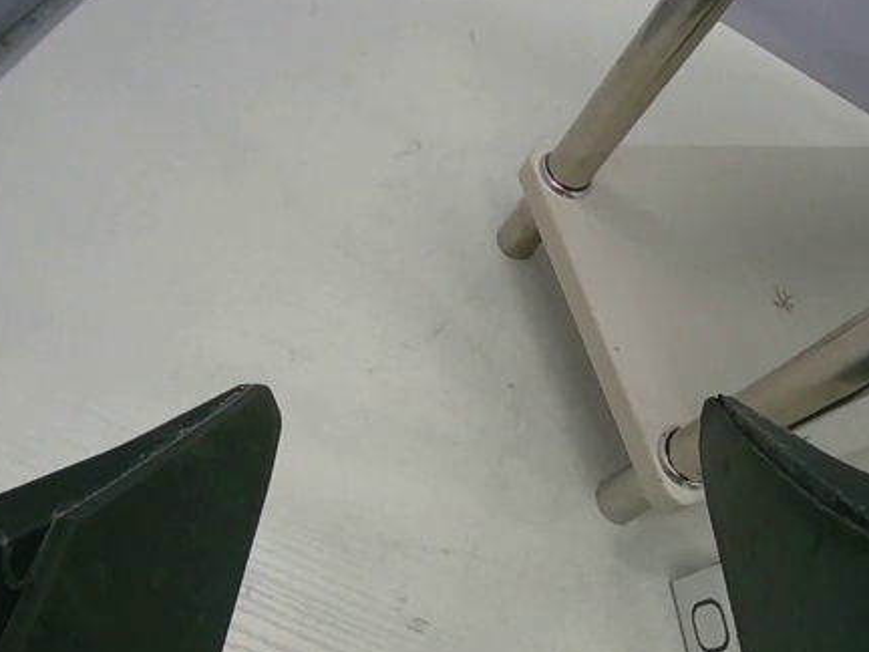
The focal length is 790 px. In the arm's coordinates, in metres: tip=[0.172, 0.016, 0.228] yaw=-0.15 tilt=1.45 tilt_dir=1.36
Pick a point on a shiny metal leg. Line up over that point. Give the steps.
Shiny metal leg: at (644, 63)
Going straight down, the gripper lands at: (284, 620)
Error right in the picture ≈ 0.092 m
Error up in the picture ≈ 0.208 m
Picture right, in the arm's axes = (cos(yaw), sin(yaw)) = (cos(-0.15), sin(-0.15)) = (0.989, -0.149)
Picture up, in the arm's axes = (-sin(yaw), cos(yaw)) = (0.149, 0.989)
Move = error right × picture right + error up × picture up = 0.092 × (0.989, -0.149) + 0.208 × (0.149, 0.989) = (0.122, 0.192) m
New position = tip + move = (0.172, 0.016) + (0.122, 0.192) = (0.294, 0.208) m
Distance to move = √(0.122² + 0.192²) = 0.227 m
Lined up before the move (within 0.02 m)? 0.227 ≥ 0.02, so no
